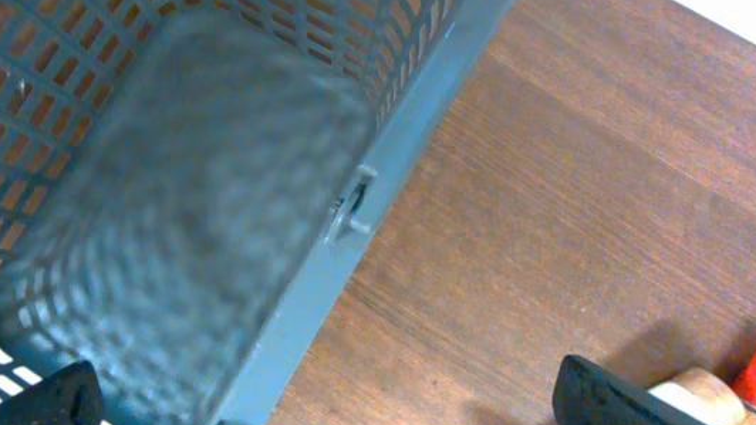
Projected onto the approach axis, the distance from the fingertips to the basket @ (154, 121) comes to 351 millimeters.
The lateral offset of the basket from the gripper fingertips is 165 millimeters to the left.
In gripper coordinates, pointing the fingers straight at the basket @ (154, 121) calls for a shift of 165 millimeters to the left and 32 millimeters down.
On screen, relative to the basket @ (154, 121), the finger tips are lower.
